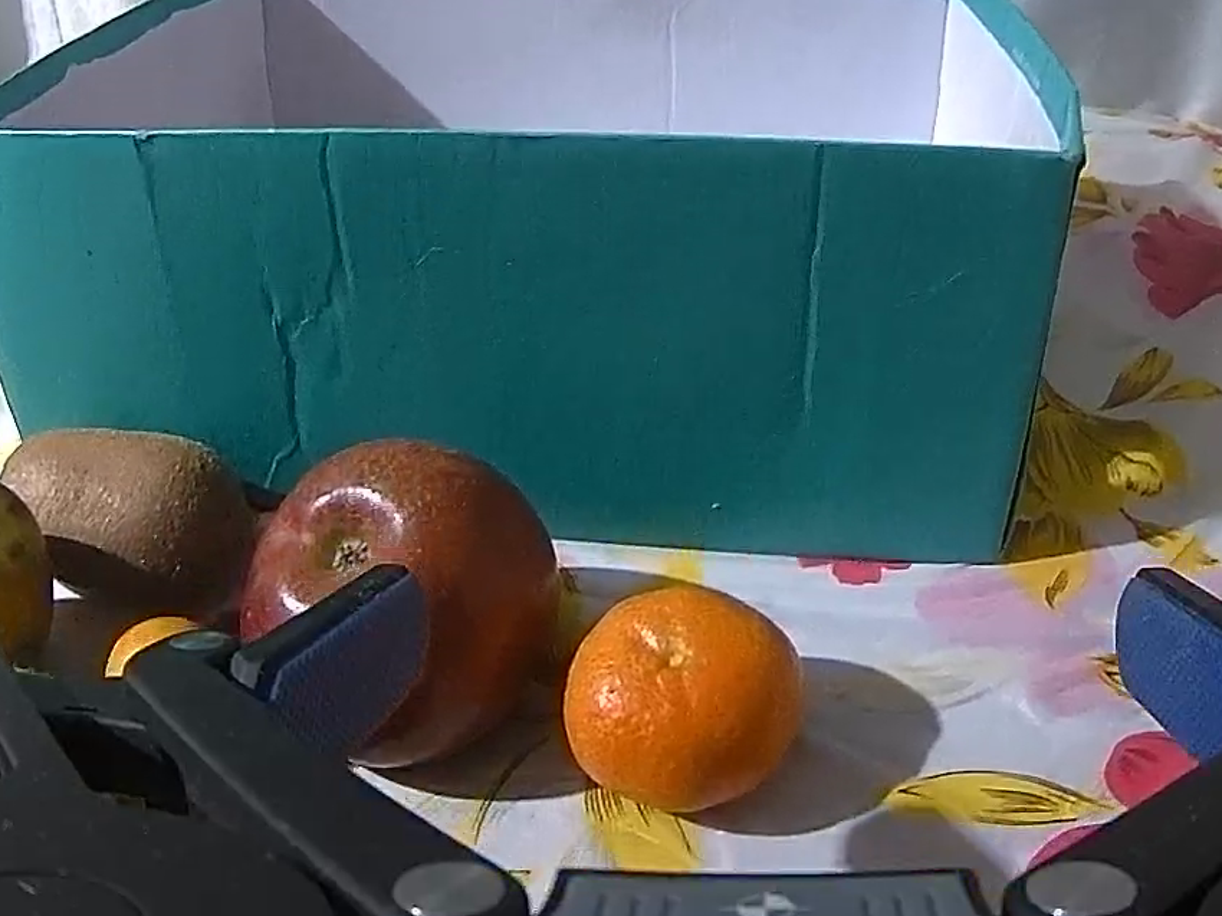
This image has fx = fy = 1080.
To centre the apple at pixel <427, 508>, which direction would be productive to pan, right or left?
left
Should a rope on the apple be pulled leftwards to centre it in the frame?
no
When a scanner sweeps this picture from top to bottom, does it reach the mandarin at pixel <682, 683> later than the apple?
yes
